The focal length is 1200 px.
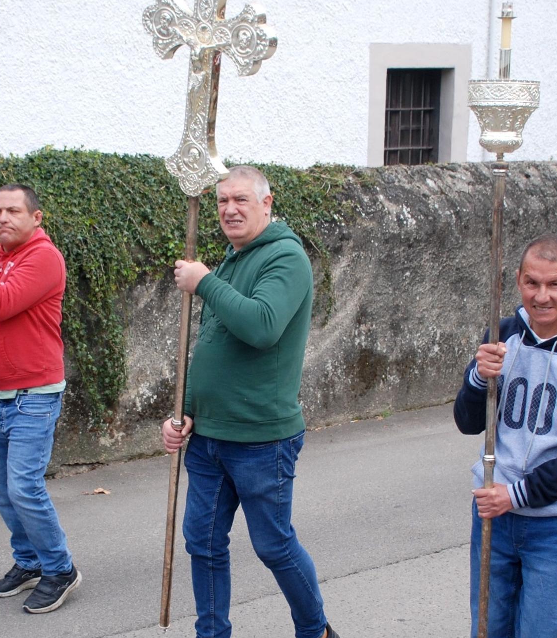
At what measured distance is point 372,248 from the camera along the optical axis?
7966mm

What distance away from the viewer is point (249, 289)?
4.01 metres

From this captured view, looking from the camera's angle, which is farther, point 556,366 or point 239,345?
point 239,345

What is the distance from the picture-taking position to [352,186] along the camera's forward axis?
7944 mm

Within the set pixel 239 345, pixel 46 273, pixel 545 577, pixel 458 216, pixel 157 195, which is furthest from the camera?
pixel 458 216

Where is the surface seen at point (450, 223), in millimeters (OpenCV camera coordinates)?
(1186, -654, 8353)

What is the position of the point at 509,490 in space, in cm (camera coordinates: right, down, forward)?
(65, 48, 339)

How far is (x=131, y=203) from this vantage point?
679cm

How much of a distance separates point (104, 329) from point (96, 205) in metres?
0.68

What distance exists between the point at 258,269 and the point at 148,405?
3.21 metres

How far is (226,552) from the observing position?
4.22 m

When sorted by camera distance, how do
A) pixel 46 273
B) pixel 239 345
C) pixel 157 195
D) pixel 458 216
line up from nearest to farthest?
pixel 239 345 < pixel 46 273 < pixel 157 195 < pixel 458 216

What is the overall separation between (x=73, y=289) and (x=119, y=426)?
919 millimetres

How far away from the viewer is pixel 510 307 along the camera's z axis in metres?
8.90

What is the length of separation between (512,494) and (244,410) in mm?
1035

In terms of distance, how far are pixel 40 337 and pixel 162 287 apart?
2161mm

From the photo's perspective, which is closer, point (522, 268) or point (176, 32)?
point (522, 268)

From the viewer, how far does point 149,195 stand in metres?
6.86

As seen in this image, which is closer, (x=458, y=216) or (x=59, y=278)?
(x=59, y=278)

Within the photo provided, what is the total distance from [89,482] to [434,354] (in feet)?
9.56

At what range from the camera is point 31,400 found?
15.9ft

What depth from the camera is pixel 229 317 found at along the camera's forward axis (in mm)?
3859

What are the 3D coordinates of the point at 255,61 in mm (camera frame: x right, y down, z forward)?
(-76, -850, 4034)
